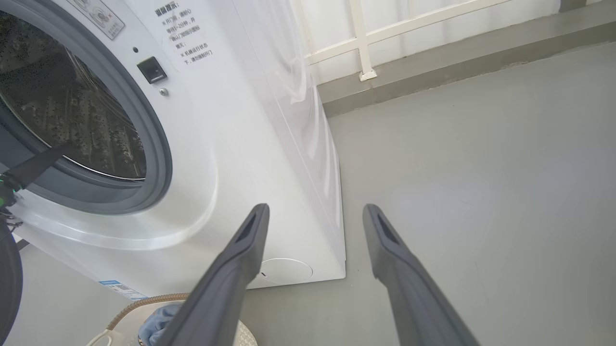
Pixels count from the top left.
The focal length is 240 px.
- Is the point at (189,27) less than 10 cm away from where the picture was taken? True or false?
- false
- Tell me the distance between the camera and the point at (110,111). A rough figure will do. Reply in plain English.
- In camera coordinates, the point at (110,111) has a depth of 55 cm.
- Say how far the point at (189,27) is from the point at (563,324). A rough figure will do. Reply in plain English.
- The distance separating the point at (189,27) and the point at (563,324) is roughly 55 cm.
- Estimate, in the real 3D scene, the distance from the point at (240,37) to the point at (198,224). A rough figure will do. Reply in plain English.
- distance from the point at (240,37) to the point at (198,224) is roughly 26 cm
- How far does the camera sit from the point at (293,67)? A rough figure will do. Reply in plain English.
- Looking through the camera, the point at (293,67) is about 38 cm away.
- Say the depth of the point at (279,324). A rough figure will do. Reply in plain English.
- The camera is separated from the point at (279,324) by 43 cm.
